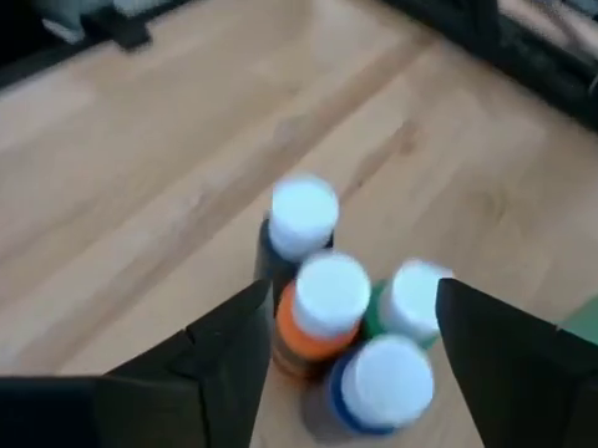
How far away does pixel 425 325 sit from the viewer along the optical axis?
0.14 meters

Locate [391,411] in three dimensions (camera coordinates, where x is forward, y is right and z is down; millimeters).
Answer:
(127, 29, 59)

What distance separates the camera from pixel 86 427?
0.04 m

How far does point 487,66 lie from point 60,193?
15.07 inches

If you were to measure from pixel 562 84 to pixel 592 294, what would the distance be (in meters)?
0.20

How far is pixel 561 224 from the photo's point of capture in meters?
0.30

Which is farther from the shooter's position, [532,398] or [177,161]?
[177,161]

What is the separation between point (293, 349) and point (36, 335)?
14.2cm

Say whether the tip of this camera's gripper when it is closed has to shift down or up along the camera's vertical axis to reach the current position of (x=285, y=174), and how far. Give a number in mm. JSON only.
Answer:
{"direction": "up", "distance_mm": 54}

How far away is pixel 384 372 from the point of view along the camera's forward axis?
12.9 centimetres

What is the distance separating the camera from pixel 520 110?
365mm

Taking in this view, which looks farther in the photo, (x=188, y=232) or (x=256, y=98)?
(x=256, y=98)

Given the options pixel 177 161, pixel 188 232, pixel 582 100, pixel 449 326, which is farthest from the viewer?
pixel 582 100

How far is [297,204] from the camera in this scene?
157mm

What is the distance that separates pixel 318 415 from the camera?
0.695 ft

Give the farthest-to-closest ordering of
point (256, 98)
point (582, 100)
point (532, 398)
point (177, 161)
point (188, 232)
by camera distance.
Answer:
point (582, 100) → point (256, 98) → point (177, 161) → point (188, 232) → point (532, 398)

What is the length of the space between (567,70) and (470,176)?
17.2cm

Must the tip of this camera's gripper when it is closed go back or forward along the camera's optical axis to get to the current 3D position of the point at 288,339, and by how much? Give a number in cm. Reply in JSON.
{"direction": "forward", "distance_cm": 5.1}

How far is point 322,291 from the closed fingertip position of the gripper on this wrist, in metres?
0.03

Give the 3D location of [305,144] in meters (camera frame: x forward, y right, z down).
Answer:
(0.305, 0.005, -0.059)

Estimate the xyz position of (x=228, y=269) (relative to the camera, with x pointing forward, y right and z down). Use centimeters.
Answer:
(24.6, -4.2, 2.7)

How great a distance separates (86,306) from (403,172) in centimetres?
22.7

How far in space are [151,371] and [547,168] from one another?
362 millimetres

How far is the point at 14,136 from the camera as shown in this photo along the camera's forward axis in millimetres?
271

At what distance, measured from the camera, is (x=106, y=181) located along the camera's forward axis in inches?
10.39

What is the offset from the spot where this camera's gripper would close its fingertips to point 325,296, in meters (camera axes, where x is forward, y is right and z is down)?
(0.032, -0.005, 0.006)

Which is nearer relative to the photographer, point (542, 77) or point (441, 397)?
point (441, 397)
